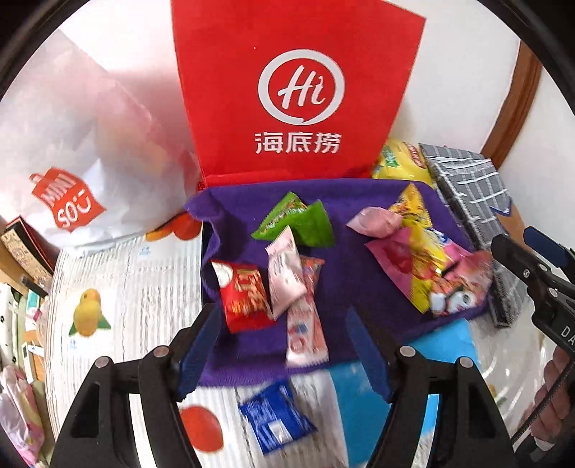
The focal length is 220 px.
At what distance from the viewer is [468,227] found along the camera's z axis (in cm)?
24.3

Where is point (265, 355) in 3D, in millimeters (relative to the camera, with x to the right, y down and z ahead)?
(-16, 95, 183)

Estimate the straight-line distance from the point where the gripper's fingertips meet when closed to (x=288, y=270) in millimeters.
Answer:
62

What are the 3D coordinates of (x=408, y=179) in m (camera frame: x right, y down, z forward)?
(0.194, -0.111, 0.293)

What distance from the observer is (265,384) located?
17.4 centimetres

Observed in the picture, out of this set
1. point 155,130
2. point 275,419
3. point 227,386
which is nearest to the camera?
point 275,419

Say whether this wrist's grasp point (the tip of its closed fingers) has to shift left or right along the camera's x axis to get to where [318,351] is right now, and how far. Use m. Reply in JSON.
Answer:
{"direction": "right", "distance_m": 0.027}

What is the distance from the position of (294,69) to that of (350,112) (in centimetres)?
7.6

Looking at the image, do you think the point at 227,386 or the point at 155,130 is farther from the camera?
the point at 155,130

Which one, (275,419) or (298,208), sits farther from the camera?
(298,208)

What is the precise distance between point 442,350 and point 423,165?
0.31 metres

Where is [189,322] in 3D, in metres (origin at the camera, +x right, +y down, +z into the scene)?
(-0.096, 0.073, 0.202)

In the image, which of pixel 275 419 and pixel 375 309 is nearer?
pixel 275 419

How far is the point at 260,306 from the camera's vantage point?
7.53 inches

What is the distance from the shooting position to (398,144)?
31.7 cm

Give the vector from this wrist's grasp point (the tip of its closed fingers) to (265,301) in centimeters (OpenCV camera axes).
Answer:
(-1.7, 1.2, 6.8)

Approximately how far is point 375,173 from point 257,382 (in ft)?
0.99

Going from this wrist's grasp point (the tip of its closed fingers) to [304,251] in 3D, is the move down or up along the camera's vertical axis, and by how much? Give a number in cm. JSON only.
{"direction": "up", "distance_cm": 3.3}

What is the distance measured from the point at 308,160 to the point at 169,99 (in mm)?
217

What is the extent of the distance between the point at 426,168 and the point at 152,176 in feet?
1.36

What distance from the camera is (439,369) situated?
0.06 meters

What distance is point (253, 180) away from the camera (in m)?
0.26

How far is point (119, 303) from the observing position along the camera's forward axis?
20.2 cm

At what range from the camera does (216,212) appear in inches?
9.20

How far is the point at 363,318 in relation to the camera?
0.10 metres

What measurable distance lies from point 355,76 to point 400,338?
9.88 inches

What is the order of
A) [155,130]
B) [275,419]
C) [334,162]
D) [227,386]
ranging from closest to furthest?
[275,419]
[227,386]
[155,130]
[334,162]
